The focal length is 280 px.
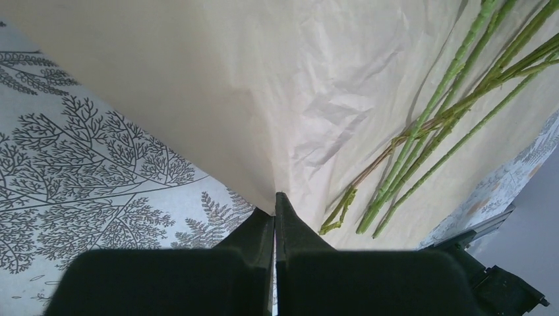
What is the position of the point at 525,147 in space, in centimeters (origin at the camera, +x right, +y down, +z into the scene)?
(41.1, -2.3, 47.1)

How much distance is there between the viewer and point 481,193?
48.7 centimetres

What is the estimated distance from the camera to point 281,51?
0.146 metres

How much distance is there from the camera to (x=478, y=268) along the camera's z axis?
0.500 metres

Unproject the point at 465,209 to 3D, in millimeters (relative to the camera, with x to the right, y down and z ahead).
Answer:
(321, 83, 487)

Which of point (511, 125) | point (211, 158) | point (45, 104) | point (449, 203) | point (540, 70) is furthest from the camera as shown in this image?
point (449, 203)

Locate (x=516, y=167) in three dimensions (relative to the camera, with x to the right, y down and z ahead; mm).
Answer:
(430, 12, 511)

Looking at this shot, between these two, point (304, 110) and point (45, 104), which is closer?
point (45, 104)

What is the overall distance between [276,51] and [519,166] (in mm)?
583

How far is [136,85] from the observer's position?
0.121 m

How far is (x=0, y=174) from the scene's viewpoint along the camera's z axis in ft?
0.366

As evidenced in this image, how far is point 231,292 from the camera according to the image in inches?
1.38

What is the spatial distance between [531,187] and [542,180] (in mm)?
30

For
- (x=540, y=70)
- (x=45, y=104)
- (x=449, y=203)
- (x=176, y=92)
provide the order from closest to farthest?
(x=45, y=104)
(x=176, y=92)
(x=540, y=70)
(x=449, y=203)

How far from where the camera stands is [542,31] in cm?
27.5

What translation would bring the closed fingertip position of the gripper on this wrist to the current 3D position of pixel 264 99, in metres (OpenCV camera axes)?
(-0.007, -0.053, 0.008)

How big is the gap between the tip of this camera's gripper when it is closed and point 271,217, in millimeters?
43

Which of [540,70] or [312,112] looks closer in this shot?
[312,112]

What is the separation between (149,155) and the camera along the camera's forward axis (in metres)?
0.139

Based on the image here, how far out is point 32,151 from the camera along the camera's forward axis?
0.369 ft

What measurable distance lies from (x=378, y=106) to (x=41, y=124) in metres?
0.195

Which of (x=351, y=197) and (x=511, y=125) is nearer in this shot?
(x=351, y=197)

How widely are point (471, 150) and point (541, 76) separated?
11.8 cm

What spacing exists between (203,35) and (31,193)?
0.101 m

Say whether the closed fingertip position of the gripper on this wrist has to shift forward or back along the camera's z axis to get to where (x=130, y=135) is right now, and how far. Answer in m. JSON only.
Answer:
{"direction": "back", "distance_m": 0.020}

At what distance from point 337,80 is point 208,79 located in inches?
3.16

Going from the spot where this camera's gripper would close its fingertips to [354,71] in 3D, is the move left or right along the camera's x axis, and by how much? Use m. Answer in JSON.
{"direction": "right", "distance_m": 0.049}
